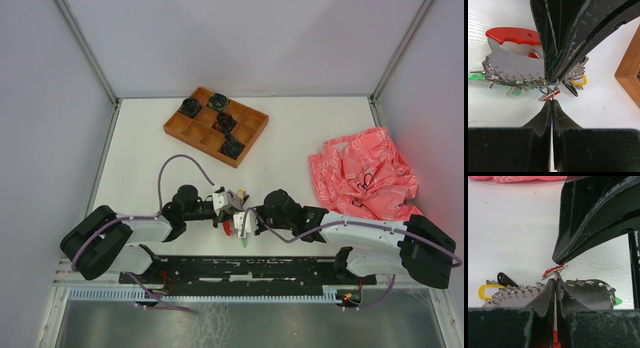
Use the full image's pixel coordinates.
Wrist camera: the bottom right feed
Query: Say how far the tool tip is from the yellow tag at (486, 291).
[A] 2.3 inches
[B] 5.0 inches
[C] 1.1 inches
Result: B
